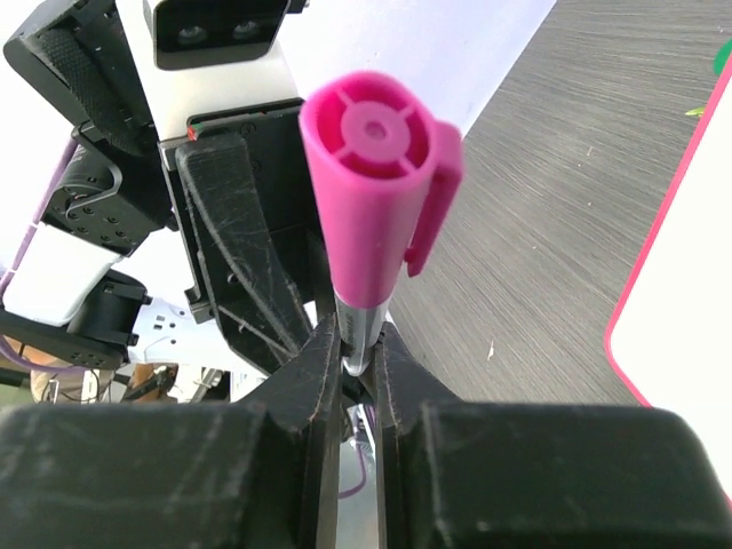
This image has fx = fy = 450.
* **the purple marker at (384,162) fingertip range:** 102 millimeters
